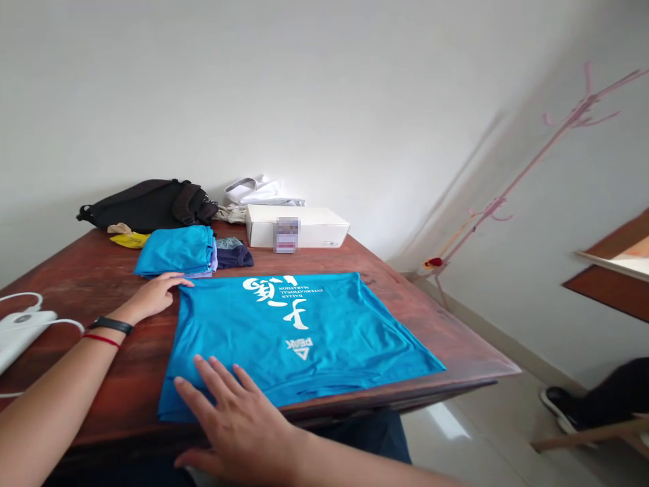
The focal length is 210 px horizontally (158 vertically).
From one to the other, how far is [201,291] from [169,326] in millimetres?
111

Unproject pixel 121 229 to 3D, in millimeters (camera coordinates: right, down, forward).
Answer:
(-622, -59, 512)

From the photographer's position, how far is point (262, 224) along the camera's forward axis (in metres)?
0.64

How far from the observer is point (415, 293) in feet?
2.19

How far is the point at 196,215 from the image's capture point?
0.62 m

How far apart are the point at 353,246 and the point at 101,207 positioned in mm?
933

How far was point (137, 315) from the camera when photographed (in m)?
0.30

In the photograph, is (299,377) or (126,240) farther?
(126,240)

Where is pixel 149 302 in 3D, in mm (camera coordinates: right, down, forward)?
(-315, 145, 318)

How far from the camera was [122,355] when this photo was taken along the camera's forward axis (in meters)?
0.27

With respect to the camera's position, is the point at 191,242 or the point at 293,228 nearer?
the point at 191,242

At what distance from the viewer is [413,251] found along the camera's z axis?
1.90 m

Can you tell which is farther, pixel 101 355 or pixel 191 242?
pixel 191 242

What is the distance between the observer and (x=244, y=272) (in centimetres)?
54.3

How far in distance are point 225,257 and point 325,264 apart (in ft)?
1.02

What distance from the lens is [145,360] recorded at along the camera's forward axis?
283 mm

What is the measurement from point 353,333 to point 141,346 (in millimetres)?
393

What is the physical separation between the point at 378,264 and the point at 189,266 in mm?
591

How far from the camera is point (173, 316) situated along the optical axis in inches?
14.57

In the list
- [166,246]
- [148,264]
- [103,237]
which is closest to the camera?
[148,264]

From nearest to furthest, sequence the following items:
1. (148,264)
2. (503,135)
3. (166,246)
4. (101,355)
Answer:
(101,355) → (148,264) → (166,246) → (503,135)

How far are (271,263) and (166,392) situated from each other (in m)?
0.41

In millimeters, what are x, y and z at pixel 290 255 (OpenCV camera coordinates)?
(-113, 54, 688)
